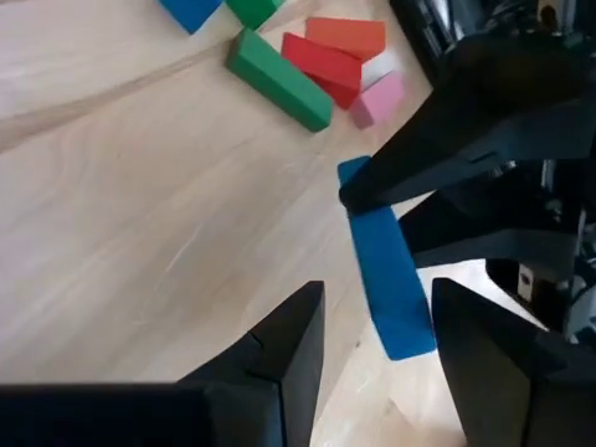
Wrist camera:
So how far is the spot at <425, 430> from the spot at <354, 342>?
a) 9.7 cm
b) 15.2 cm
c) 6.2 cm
a
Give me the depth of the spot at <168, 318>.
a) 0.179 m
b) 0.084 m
a
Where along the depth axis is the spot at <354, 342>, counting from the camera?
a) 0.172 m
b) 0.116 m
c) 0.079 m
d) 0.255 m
d
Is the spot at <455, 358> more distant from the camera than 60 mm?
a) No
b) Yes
b
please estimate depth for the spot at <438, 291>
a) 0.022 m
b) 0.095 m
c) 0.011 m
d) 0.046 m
b
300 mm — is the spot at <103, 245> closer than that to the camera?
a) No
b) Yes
b
